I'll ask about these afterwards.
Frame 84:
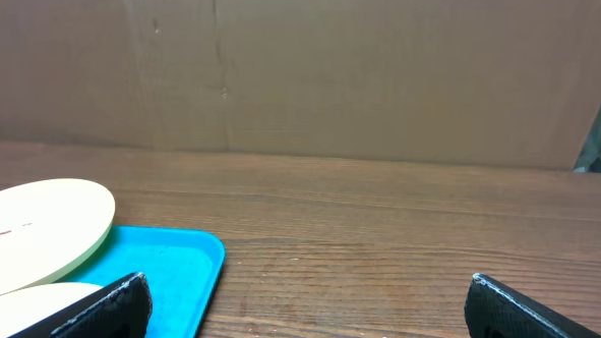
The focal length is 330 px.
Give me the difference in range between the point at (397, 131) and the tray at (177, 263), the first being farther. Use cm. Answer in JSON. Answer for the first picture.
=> {"result_cm": 22.0}
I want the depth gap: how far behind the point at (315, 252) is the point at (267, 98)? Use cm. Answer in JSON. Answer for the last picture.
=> {"result_cm": 19.7}
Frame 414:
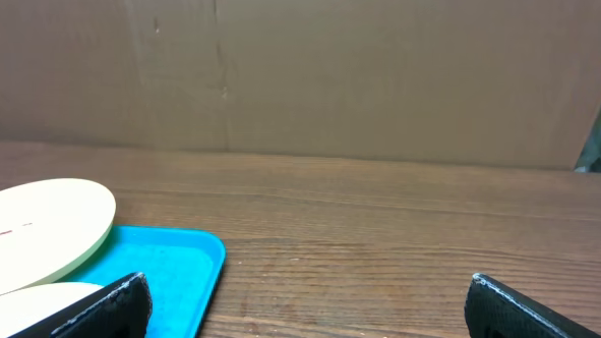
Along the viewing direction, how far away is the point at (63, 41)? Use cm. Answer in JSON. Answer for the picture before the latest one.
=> {"result_cm": 57.3}
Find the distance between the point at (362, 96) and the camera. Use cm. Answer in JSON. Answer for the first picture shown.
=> {"result_cm": 55.7}
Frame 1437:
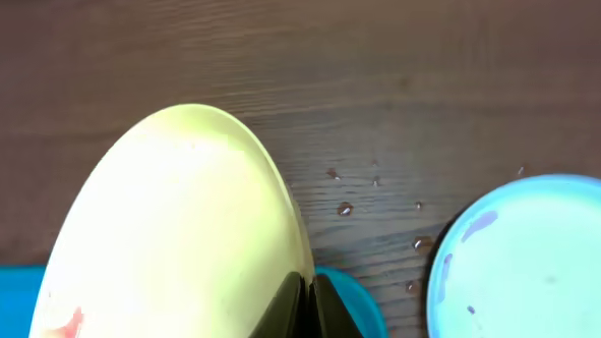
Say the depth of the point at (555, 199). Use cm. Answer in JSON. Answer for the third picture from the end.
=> {"result_cm": 49.7}
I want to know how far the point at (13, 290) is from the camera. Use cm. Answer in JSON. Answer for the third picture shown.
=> {"result_cm": 26.4}
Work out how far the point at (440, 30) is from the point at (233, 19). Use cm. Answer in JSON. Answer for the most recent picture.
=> {"result_cm": 18.3}
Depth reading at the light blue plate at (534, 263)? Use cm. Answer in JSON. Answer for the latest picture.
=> {"result_cm": 20.6}
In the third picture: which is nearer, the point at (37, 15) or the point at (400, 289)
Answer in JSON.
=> {"result": "point at (400, 289)"}
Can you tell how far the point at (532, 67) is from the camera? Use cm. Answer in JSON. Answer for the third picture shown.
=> {"result_cm": 25.1}
